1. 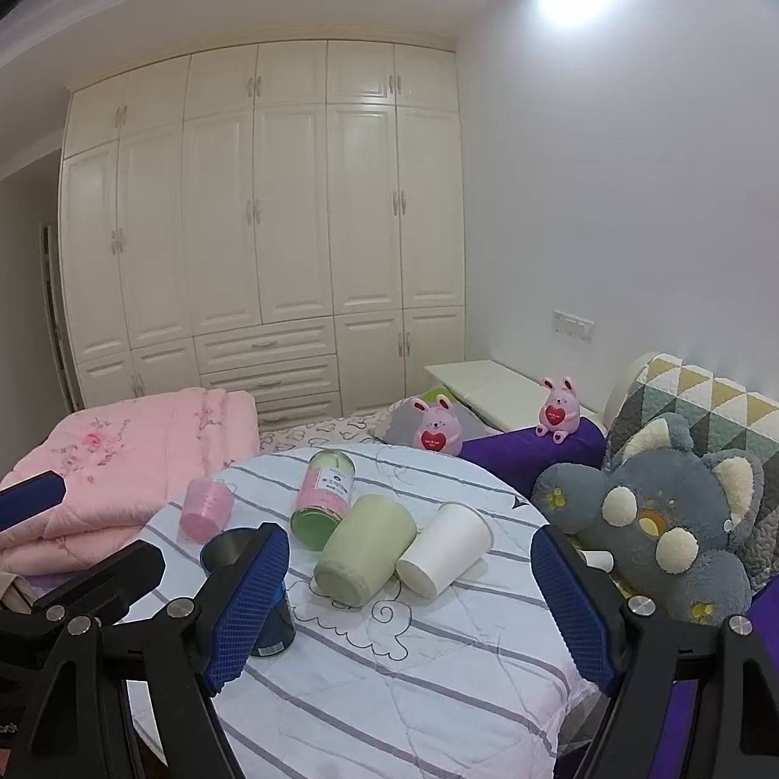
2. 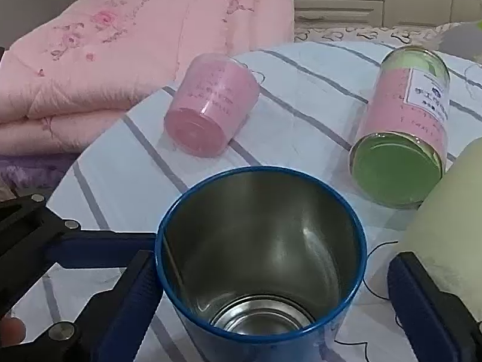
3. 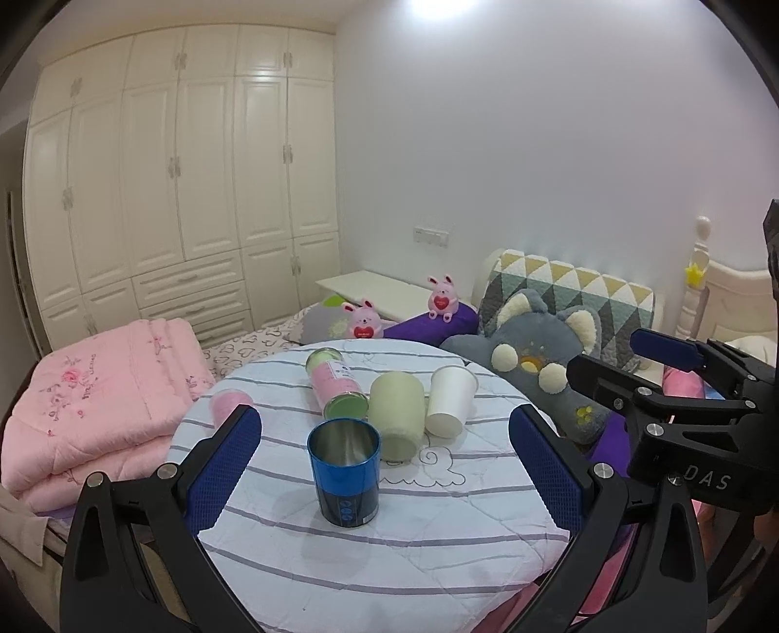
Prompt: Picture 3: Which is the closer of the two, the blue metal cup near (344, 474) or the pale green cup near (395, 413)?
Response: The blue metal cup.

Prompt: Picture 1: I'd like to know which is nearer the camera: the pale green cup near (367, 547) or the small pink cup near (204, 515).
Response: The pale green cup.

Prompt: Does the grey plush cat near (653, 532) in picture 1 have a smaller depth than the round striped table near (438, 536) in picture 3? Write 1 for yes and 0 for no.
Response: 0

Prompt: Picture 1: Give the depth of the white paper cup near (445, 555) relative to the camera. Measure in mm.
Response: 357 mm.

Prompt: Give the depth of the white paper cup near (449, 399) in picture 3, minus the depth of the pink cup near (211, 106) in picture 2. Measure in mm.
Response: 102 mm.

